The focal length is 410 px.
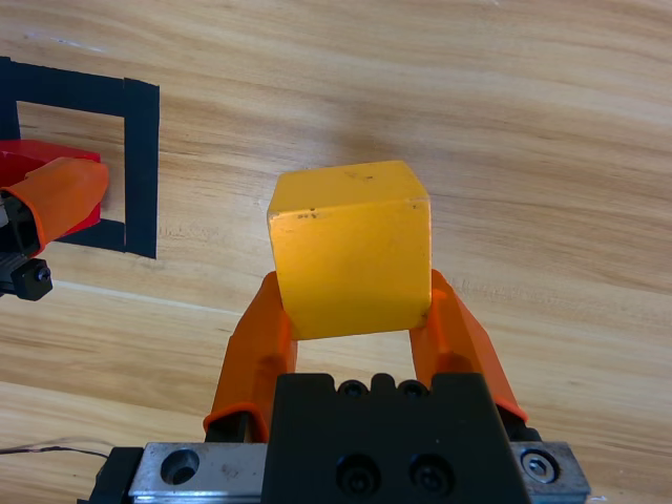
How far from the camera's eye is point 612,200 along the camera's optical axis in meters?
0.228

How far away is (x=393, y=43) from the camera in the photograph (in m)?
0.208

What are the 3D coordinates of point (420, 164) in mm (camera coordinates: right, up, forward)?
(47, 53, 228)

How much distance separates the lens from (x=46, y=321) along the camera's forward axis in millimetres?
280

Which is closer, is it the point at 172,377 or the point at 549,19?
the point at 549,19

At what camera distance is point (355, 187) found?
0.120 metres

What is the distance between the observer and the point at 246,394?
92 mm

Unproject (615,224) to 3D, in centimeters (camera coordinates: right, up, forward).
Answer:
(16.0, 2.1, 23.3)

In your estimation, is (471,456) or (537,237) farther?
(537,237)

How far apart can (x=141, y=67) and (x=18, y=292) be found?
0.435ft

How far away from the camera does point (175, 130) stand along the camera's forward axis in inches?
9.06

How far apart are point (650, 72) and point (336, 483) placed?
249 millimetres

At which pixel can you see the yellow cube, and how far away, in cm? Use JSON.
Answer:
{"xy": [349, 247], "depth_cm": 11.3}

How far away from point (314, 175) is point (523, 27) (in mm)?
150

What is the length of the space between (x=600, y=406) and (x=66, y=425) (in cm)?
38.9

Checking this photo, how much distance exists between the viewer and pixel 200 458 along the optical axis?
3.04 inches

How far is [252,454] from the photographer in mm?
78

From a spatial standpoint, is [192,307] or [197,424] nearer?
[192,307]
